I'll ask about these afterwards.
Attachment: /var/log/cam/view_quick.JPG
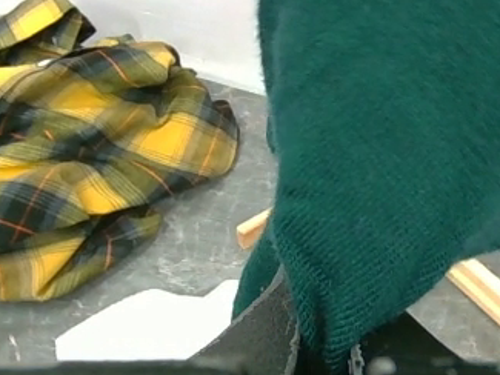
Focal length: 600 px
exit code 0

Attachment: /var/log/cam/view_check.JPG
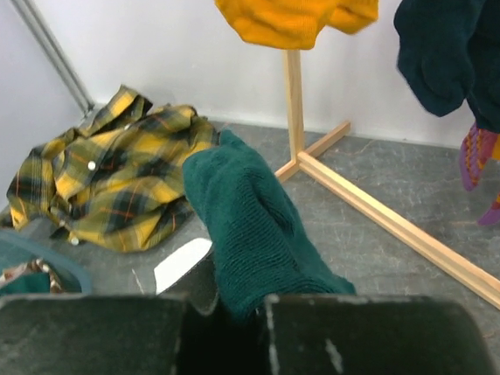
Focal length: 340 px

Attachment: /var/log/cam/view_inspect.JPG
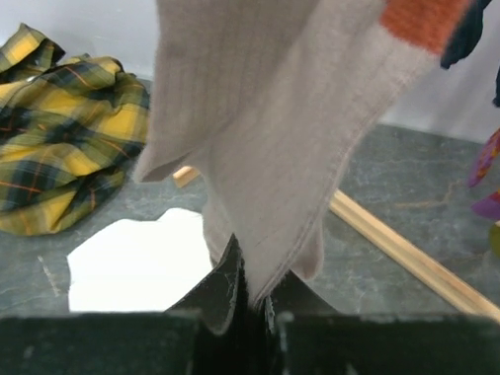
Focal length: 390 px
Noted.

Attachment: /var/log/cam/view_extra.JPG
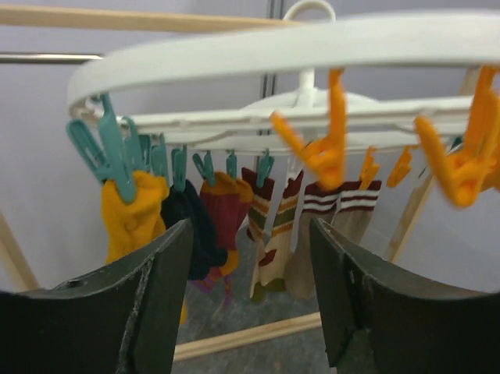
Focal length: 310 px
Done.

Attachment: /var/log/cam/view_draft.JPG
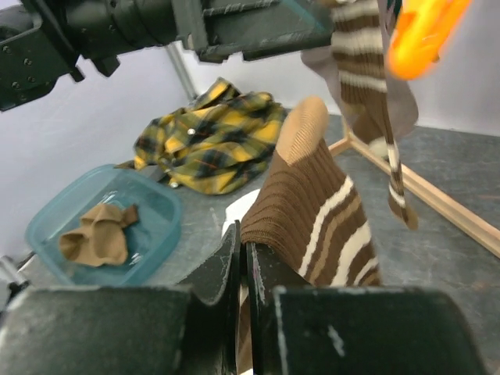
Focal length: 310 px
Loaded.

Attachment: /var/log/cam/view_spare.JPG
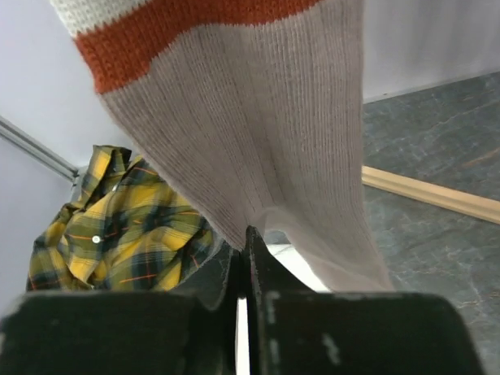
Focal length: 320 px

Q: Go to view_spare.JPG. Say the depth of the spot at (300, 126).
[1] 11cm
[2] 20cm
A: 1
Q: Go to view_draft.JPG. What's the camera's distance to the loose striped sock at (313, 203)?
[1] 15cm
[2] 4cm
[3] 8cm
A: 1
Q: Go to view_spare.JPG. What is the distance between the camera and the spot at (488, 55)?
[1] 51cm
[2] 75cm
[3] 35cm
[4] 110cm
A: 1
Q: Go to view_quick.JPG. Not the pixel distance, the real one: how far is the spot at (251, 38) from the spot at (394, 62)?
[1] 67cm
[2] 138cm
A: 1
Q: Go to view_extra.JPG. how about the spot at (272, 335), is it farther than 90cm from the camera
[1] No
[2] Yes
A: 1
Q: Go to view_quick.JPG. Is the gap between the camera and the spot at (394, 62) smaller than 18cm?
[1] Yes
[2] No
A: 1
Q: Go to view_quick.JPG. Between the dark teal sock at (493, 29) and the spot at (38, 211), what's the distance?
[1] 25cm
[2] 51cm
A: 2
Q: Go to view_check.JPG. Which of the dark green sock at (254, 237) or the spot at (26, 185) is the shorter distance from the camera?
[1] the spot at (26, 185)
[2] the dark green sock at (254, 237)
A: 2
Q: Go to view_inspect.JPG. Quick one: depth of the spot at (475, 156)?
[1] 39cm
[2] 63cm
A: 2
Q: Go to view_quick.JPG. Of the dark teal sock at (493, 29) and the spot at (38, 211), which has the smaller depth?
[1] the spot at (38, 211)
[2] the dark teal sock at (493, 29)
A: 2
